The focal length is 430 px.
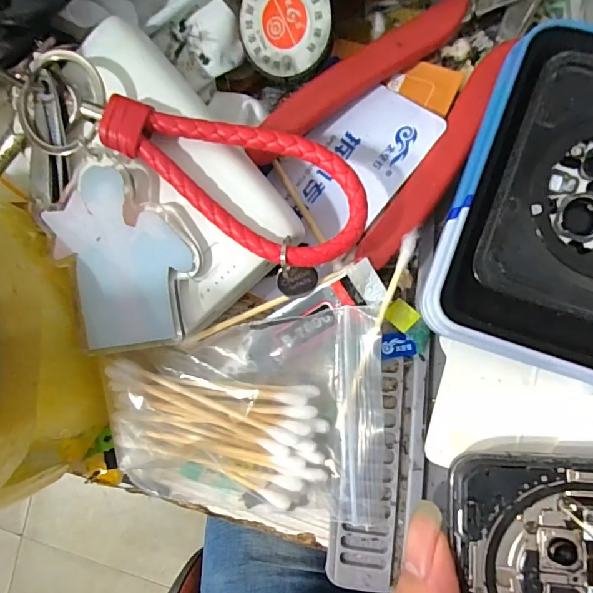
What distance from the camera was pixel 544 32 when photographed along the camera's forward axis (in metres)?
0.139

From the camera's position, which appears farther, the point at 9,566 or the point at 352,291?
the point at 9,566

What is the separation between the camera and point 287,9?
15.1 centimetres

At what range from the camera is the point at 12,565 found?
87.1 centimetres

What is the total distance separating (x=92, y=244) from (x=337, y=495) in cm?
12.1

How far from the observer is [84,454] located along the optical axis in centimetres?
16.6

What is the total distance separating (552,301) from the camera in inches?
5.15

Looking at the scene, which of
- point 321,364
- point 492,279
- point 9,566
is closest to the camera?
point 492,279

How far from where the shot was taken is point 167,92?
14.8 cm

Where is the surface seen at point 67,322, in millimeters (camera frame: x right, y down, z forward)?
(-78, 9, 142)

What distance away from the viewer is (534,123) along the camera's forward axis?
0.139 m

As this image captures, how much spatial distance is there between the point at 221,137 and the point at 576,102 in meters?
0.107

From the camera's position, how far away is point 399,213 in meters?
0.149

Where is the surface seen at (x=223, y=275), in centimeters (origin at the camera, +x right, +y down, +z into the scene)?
(-2.4, -0.6, 14.4)

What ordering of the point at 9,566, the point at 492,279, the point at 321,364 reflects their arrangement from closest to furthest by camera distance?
the point at 492,279 < the point at 321,364 < the point at 9,566

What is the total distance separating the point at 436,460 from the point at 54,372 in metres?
0.127

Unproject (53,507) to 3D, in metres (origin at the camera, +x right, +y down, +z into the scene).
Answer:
(-0.535, 0.466, 0.879)

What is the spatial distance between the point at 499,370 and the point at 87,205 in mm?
145

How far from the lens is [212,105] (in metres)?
0.170

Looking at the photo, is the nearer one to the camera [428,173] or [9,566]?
[428,173]

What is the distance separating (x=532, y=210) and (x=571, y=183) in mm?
15

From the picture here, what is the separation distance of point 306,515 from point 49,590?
42.18 inches
